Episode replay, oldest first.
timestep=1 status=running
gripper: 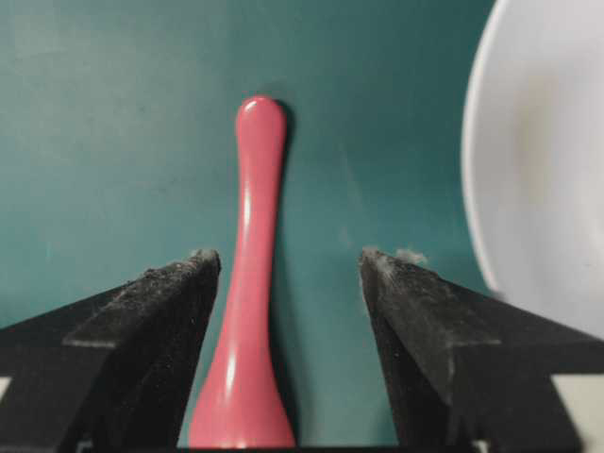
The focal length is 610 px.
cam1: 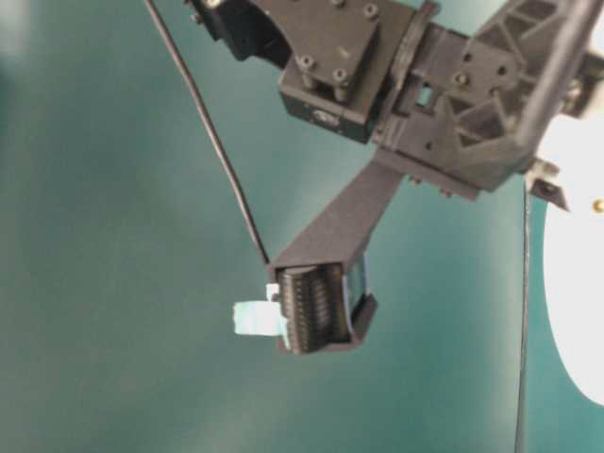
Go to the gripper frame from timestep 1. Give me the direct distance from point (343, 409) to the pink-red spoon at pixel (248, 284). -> around 5.6 cm
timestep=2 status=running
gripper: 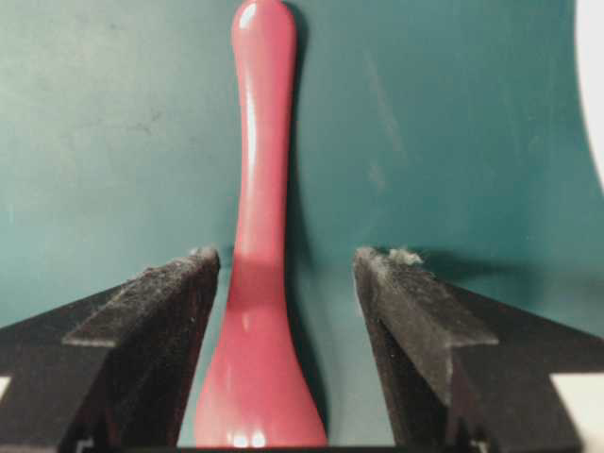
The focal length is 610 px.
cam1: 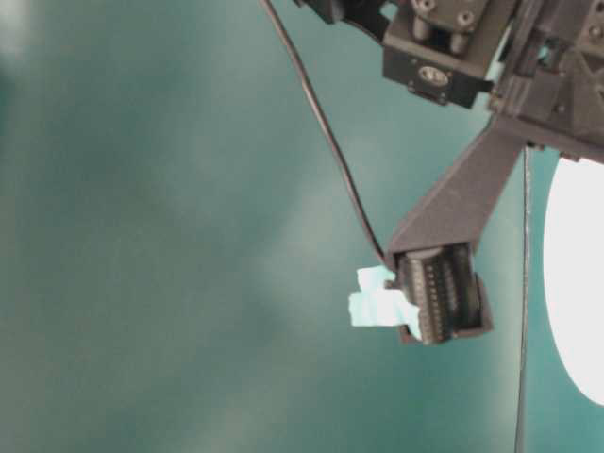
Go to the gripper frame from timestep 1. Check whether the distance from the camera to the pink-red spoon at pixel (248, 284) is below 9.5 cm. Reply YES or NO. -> NO
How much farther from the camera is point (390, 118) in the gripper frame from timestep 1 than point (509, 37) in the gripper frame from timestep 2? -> 4.6 cm
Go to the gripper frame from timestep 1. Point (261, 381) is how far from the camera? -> around 20.2 cm
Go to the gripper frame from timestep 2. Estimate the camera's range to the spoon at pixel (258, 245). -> around 15.0 cm
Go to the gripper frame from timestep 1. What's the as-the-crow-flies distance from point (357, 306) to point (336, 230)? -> around 2.7 cm
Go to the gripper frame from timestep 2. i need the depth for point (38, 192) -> around 17.7 cm
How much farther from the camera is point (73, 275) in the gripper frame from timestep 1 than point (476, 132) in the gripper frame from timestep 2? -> 7.4 cm
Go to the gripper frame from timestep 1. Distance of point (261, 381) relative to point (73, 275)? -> around 7.9 cm
